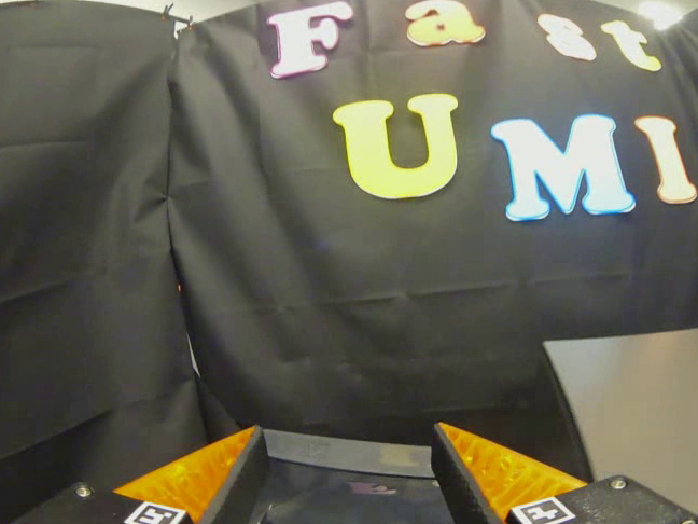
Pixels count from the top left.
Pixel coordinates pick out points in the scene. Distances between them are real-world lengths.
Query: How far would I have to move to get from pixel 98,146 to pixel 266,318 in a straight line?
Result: 0.688 meters
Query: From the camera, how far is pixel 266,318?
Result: 0.892 meters
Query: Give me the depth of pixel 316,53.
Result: 0.872 meters
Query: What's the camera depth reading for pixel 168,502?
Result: 0.070 meters
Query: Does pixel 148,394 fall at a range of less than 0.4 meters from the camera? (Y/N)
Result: N
